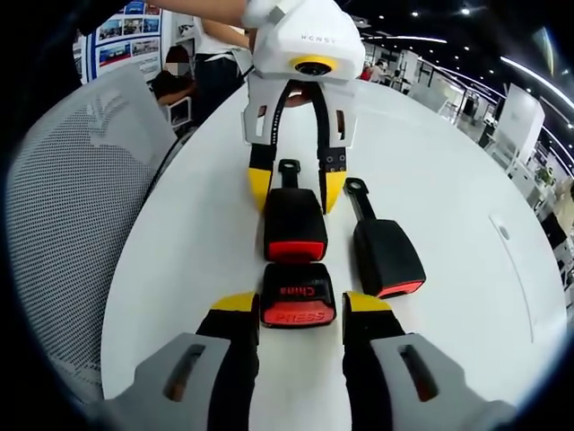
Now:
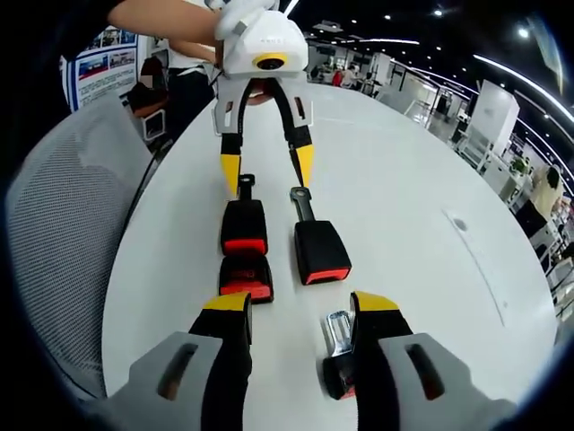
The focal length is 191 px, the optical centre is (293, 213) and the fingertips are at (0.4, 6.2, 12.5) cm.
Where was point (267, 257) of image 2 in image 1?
[326, 266]
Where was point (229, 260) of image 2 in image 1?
[277, 271]
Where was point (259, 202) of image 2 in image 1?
[311, 192]
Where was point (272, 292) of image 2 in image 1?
[335, 314]
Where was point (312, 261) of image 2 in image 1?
[383, 272]
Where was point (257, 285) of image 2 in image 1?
[318, 307]
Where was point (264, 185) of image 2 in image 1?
[310, 176]
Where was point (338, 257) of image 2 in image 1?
[412, 267]
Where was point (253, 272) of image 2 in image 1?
[312, 289]
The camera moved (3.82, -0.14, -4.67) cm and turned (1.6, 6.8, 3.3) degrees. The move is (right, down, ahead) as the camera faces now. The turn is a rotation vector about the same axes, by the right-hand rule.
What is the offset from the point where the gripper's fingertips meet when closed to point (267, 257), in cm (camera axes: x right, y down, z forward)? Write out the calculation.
Match in image 1: (326, 266)
Lens distortion: small
With the camera's turn undone = (326, 266) rotated by (-1.6, -6.8, -3.3) degrees = (306, 270)
Parallax in x = 306 - 267 = 39 px
Pixels from centre = 306 - 293 = 13 px
Depth = (focal length * move right - pixels from centre * move ahead) / parallax = (191 * 3.82 - 13 * (-4.67)) / 39 = (729.62 - (-60.71)) / 39 = 790.33 / 39 = 20.3 cm
Right of the camera = (x - centre x) * depth / focal length = (267 - 293) * 20.3 / 191 = -2.8 cm
Down from the camera = (y - centre y) * depth / focal length = (257 - 213) * 20.3 / 191 = 4.7 cm
From the fingertips = (right, down, depth) - fingertips = (-2.8, 4.7, 20.3) - (0.4, 6.2, 12.5) = (-3.2, -1.5, 7.8) cm
Would closing now pinch that exact spot? no
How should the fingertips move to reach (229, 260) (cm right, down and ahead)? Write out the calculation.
Match in image 1: (277, 271)
Lens distortion: too large to triangulate
Depth ≈ 17.5 cm
Right of the camera ≈ -6.3 cm
Down from the camera ≈ 4.6 cm
From the fingertips = (right, down, depth) - fingertips = (-6.3, 4.6, 17.5) - (0.4, 6.2, 12.5) = (-6.7, -1.6, 5.0) cm
Would closing now pinch that exact spot? no
